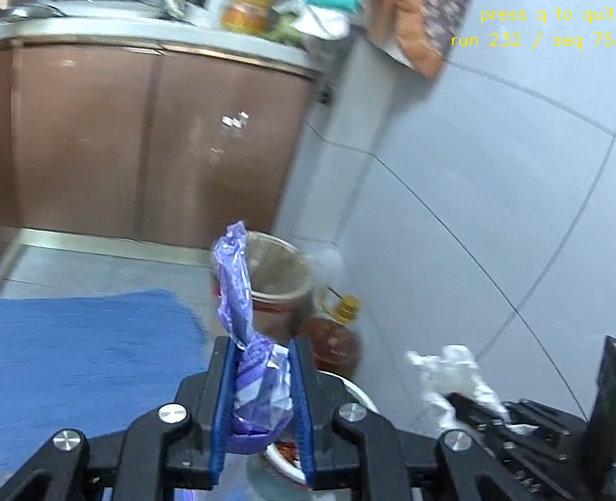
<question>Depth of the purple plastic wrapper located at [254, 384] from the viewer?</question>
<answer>About 4.1 in.</answer>
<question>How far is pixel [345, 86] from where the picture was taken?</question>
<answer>I'd say 30.9 in.</answer>
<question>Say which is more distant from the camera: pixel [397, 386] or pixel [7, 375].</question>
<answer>Looks like pixel [397, 386].</answer>
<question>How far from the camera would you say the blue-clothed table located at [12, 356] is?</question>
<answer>The depth is 10.8 in.</answer>
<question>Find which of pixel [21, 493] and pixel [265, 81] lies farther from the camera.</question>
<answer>It's pixel [265, 81].</answer>
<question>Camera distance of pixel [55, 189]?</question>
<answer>About 35.0 in from the camera.</answer>
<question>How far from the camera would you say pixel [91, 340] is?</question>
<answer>Close to 13.5 in.</answer>
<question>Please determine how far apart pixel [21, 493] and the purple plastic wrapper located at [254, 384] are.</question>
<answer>Close to 3.0 in.</answer>
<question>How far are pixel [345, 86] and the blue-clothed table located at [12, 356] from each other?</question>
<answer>They're about 33.3 in apart.</answer>
